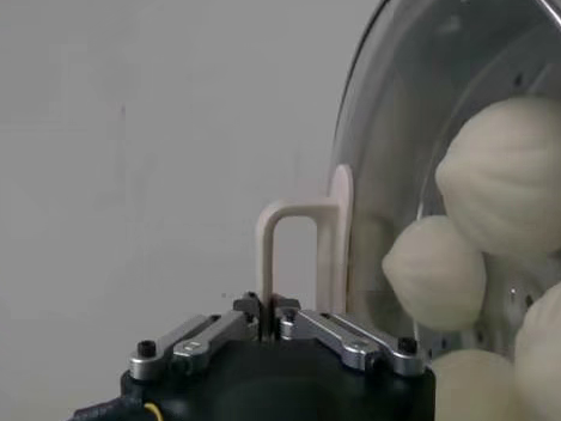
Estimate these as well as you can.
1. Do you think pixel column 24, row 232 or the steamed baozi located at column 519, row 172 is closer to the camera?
The steamed baozi located at column 519, row 172
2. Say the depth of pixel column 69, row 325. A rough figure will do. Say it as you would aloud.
Nineteen inches
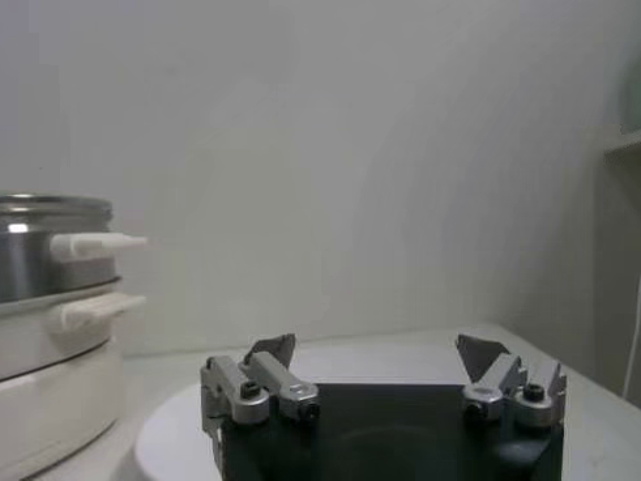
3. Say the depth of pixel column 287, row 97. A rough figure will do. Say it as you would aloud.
Twenty-eight inches
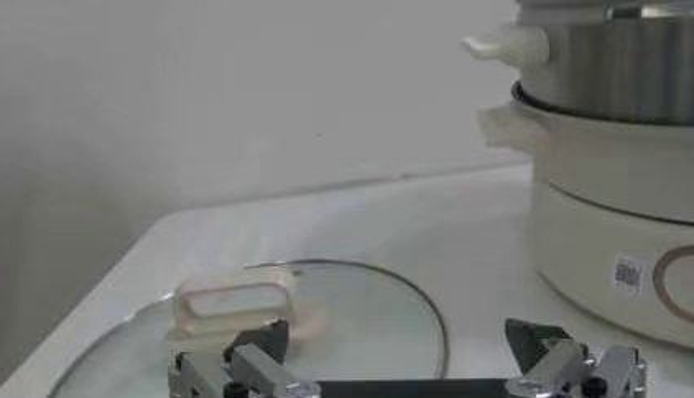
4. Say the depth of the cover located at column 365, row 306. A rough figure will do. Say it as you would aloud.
Seventeen inches
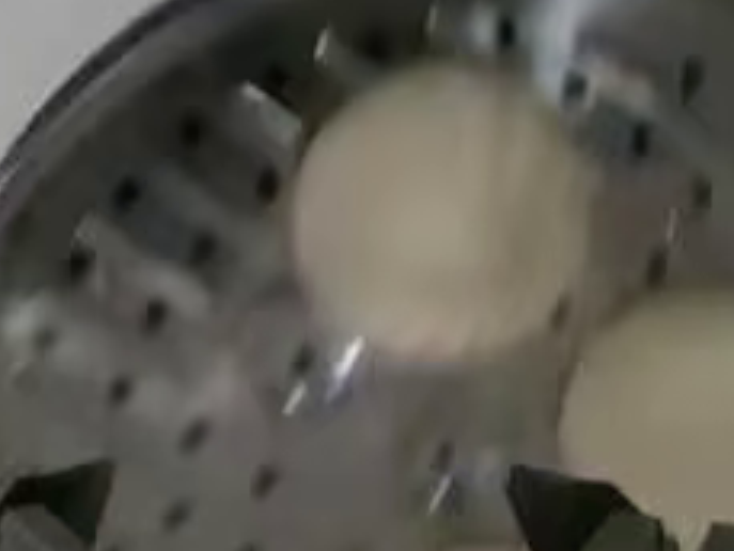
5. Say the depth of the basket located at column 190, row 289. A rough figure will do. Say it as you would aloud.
Eleven inches
